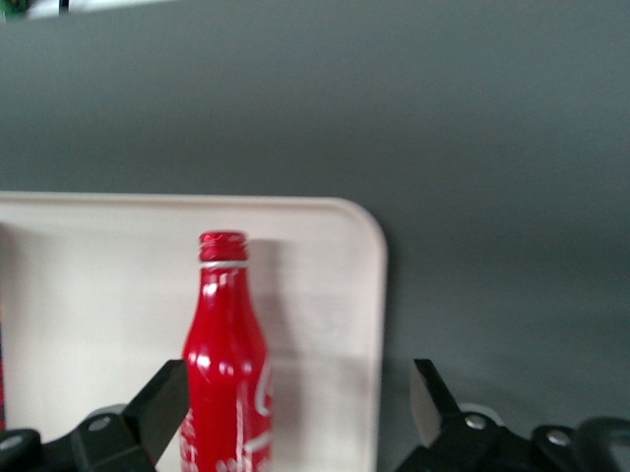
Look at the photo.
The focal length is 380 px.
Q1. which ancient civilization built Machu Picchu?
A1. The Inca

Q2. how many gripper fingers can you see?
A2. There are two gripper fingers in view.

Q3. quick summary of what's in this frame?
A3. A red bottle with white lettering sits in an off-white tray on a dark grey surface, with two black gripper fingers at the bottom of the view.

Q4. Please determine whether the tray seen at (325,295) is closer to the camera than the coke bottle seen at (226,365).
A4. no

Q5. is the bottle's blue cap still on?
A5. The cap is on, but it's red, not blue.

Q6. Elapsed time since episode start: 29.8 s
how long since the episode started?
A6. 29.8 s

